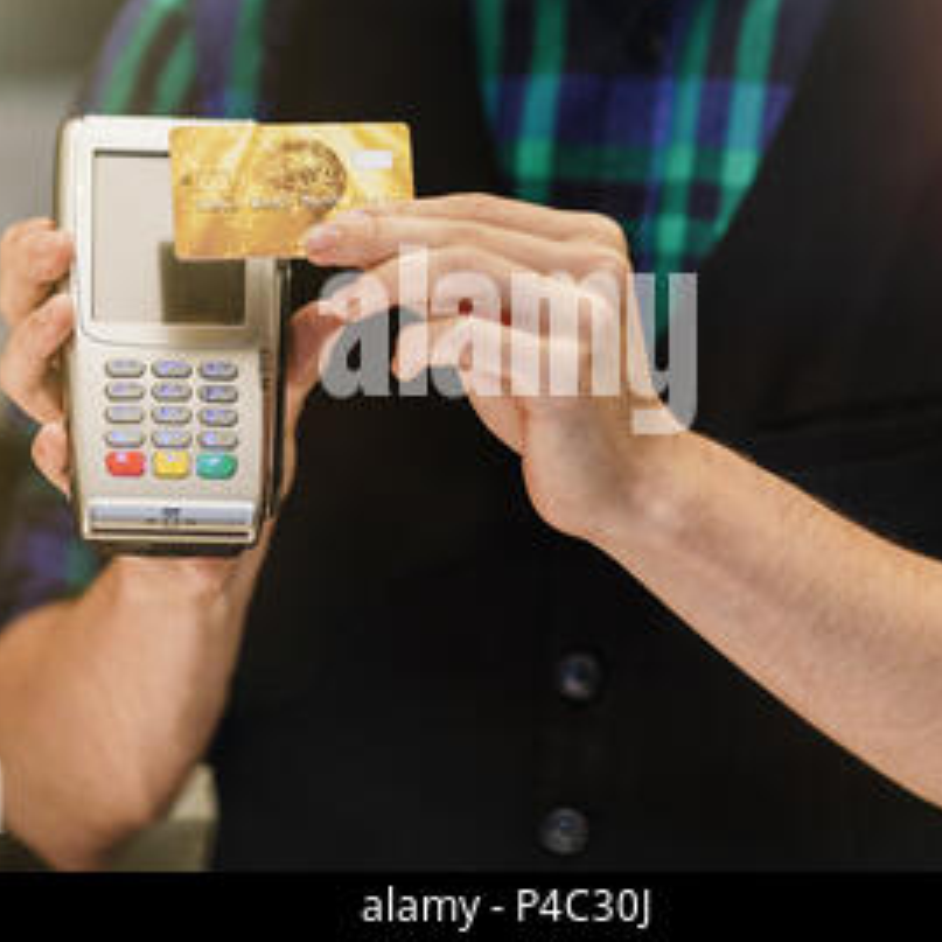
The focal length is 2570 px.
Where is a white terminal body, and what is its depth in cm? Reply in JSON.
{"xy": [162, 358], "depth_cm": 94.3}
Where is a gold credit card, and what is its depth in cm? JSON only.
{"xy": [278, 183], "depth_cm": 90.4}
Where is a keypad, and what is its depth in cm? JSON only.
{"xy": [173, 418], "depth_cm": 94.1}
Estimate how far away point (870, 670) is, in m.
0.981
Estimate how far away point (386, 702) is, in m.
1.069
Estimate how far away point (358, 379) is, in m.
1.049
